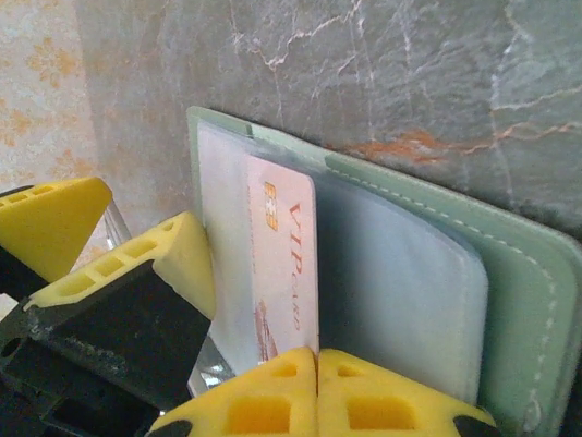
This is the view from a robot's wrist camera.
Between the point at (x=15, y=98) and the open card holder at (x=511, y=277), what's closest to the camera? the open card holder at (x=511, y=277)
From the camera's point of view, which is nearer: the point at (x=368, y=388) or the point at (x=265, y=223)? the point at (x=368, y=388)
